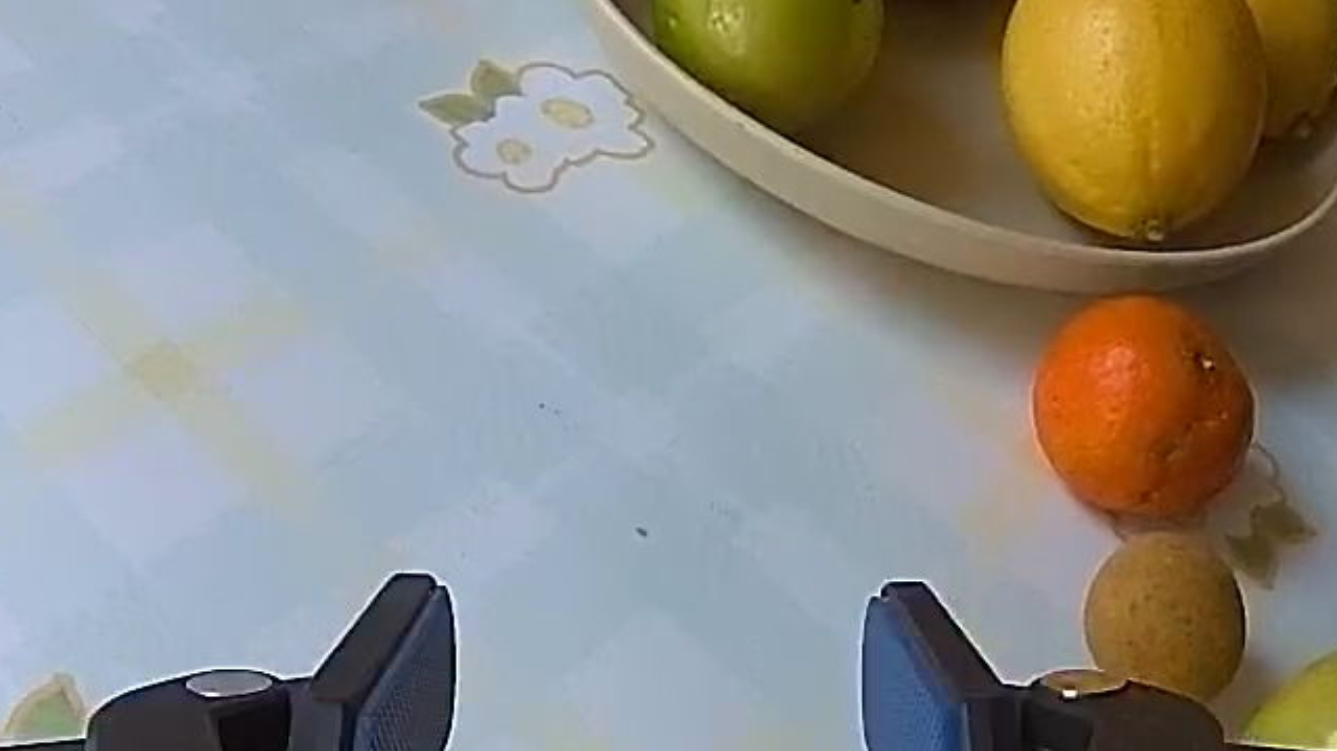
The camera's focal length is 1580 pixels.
[request] narrower than 1.5 cm, the tangerine at pixel <1139, 400>? (yes/no)
[reply] no
[request] For this image, determine the depth of the tangerine at pixel <1139, 400>. I need it in cm.
[reply] 25.2
